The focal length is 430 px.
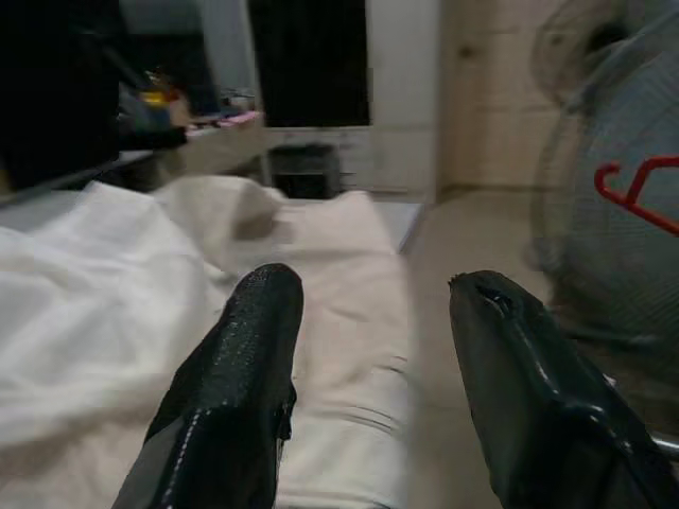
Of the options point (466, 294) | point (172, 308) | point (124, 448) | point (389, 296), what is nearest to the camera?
point (466, 294)

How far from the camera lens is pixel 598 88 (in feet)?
1.75

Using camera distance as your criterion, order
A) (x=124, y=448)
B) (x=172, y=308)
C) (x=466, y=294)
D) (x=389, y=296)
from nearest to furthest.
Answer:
(x=466, y=294), (x=124, y=448), (x=172, y=308), (x=389, y=296)

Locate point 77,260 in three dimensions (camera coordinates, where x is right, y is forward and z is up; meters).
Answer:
(-0.175, 0.284, -0.004)

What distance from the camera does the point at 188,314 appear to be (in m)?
0.26

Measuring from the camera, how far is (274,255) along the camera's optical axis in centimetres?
39.3

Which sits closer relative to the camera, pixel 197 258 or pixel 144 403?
pixel 144 403

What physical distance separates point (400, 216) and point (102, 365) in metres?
0.38

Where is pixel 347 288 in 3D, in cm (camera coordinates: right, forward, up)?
(0.5, 34.6, -2.8)

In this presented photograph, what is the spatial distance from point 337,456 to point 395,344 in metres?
0.09

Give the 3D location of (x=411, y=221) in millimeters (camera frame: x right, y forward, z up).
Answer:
(84, 516, 40)

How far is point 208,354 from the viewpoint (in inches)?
2.59

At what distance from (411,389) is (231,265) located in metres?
0.20

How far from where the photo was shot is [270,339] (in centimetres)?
6.9

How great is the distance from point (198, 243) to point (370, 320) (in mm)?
160

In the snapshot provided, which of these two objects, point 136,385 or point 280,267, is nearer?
point 280,267

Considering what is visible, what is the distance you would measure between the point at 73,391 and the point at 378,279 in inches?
8.63

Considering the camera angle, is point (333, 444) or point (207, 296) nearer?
point (333, 444)

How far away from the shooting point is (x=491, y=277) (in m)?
0.09

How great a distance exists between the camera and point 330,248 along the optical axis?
0.39 meters

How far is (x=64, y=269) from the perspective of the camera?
0.26 m

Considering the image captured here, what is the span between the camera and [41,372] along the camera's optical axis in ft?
0.63

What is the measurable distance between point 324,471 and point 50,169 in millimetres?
937
